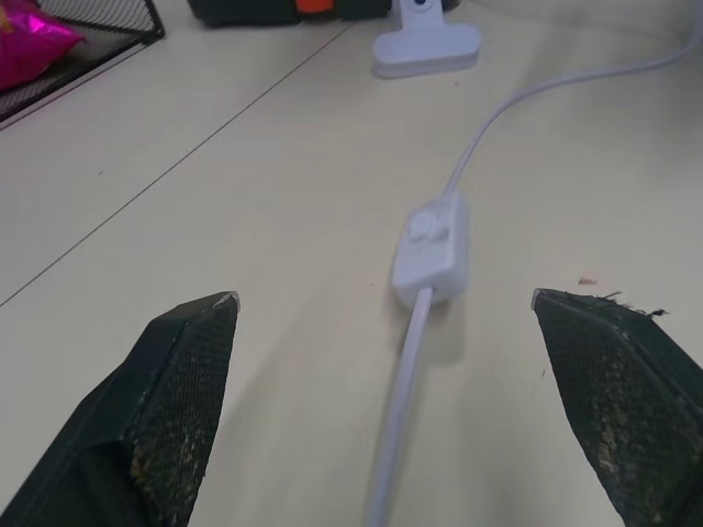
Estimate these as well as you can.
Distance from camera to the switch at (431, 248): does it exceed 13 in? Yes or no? no
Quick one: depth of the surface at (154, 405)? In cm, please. 6.1 cm
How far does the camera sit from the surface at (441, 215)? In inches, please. 6.7 in
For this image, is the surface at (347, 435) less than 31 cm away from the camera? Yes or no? yes
